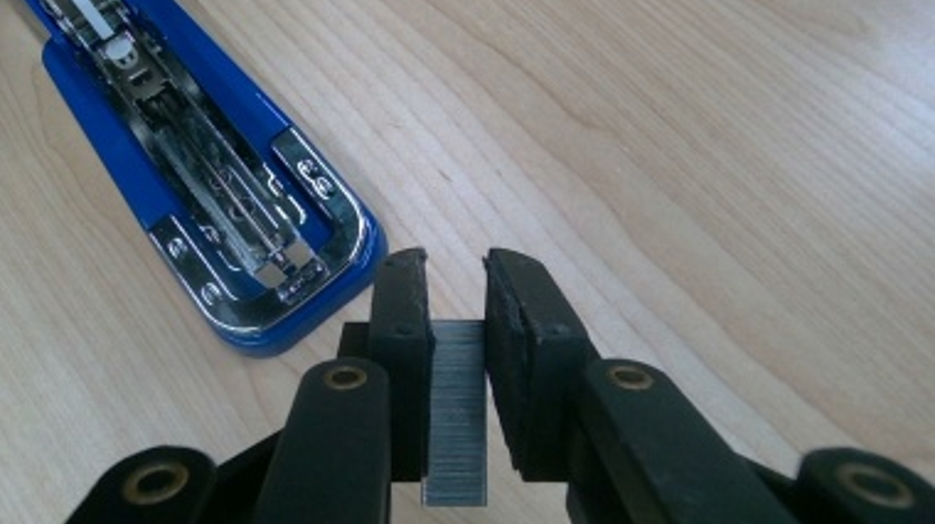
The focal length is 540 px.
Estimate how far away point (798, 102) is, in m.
0.173
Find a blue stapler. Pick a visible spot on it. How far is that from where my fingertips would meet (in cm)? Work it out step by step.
Where the fingertips would meet: at (454, 308), depth ≈ 11.2 cm
Blue stapler: at (266, 234), depth ≈ 14.7 cm
Forward = object depth - fingertip depth = 14.7 - 11.2 = 3.5 cm
Right of the fingertips ≈ -4.9 cm
Down from the fingertips ≈ -1.8 cm
Straight-line distance = √(forward² + right² + down²) = √(3.5² + (-4.9)² + (-1.8)²) = 6.3 cm
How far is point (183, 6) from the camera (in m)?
0.192
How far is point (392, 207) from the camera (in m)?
0.170
